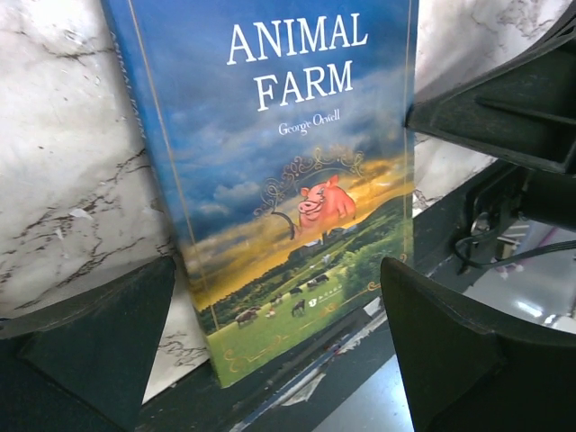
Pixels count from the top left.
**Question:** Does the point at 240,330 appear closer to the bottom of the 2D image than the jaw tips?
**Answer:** yes

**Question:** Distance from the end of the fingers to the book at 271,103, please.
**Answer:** 67 mm

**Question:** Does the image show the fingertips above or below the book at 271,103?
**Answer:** below

